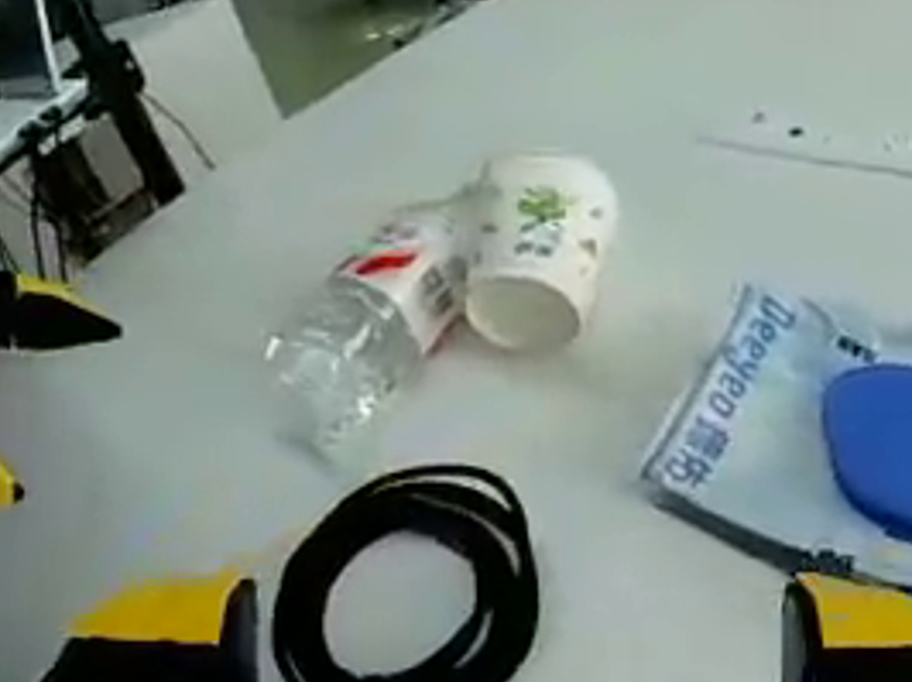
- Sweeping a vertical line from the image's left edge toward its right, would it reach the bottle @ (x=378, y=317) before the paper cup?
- yes
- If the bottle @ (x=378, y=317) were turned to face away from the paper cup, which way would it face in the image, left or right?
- left
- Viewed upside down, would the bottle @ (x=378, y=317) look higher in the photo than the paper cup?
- yes
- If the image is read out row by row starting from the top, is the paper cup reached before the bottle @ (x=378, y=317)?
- yes
